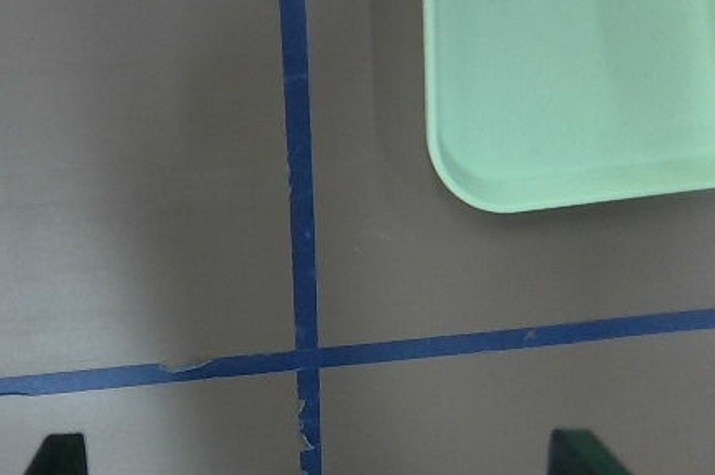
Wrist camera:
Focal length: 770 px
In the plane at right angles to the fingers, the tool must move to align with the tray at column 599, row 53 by 11.9 centimeters to the right and 9.0 centimeters up.
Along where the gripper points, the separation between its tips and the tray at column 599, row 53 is 16.9 centimeters.
